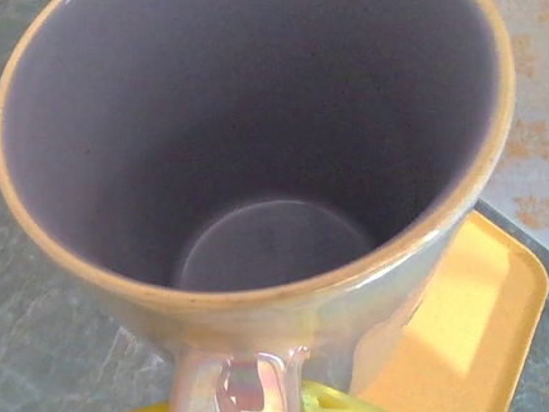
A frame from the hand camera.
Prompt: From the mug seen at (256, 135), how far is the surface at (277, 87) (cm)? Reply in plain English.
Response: The Euclidean distance from the mug seen at (256, 135) to the surface at (277, 87) measures 2 centimeters.

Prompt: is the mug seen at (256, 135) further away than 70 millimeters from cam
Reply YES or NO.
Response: YES.

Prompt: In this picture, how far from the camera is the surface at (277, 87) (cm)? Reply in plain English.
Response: Measured from the camera, the surface at (277, 87) is 14 centimeters away.

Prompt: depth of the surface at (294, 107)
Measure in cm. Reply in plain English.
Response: The estimated depth of the surface at (294, 107) from the camera is 14 centimeters.

